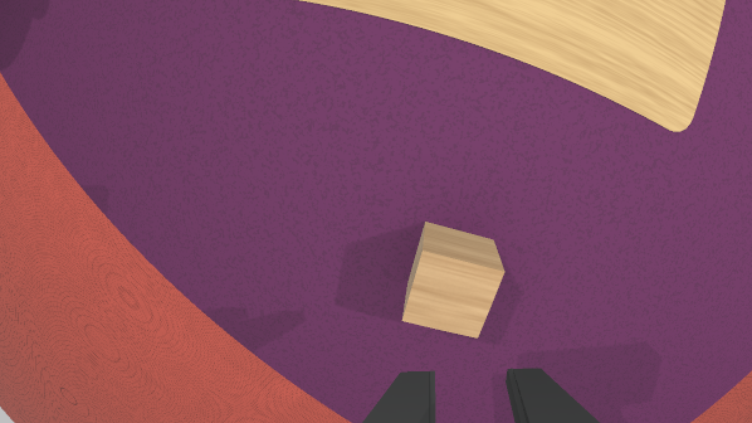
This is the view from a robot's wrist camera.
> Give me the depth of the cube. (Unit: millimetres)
131 millimeters
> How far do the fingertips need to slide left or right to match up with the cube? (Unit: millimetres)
2 millimeters left
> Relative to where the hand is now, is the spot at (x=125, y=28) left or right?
left
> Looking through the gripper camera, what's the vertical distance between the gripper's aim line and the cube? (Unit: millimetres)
4 millimeters up
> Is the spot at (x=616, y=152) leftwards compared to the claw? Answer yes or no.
no
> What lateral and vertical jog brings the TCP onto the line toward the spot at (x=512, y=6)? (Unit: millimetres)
20 millimeters right; 100 millimeters up
